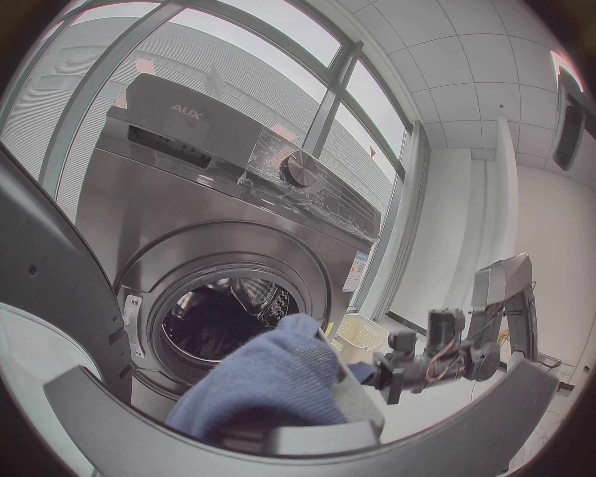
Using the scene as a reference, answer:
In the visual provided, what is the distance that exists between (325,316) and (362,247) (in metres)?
0.199

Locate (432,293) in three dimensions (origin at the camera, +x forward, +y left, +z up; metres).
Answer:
(1.746, -1.857, -0.767)

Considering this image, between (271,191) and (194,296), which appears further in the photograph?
(194,296)

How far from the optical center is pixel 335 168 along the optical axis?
1.295 m

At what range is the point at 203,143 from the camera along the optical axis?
16.6cm

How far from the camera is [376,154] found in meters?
1.604

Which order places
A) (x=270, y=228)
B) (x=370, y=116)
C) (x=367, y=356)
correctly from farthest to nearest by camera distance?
(x=370, y=116) → (x=367, y=356) → (x=270, y=228)

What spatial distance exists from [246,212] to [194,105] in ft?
0.548

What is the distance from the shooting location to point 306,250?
0.302 meters

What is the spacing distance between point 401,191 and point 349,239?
2.081m

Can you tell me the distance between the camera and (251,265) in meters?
0.252

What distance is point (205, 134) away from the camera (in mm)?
165

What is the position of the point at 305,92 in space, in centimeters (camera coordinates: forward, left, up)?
(103.2, -6.3, 119.1)

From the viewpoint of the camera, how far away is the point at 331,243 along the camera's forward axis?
12.90 inches

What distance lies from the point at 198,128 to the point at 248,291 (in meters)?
0.538

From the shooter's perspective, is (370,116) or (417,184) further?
(417,184)

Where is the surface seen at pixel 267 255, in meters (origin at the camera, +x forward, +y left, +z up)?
(0.267, 0.051, -0.029)

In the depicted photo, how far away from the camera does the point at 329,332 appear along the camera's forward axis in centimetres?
40.5

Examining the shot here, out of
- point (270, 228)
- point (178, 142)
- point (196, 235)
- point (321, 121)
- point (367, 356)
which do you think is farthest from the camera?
point (321, 121)

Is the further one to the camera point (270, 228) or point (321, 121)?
point (321, 121)

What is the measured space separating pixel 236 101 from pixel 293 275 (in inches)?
44.00

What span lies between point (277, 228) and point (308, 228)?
0.190 ft

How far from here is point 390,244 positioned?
5.849 ft
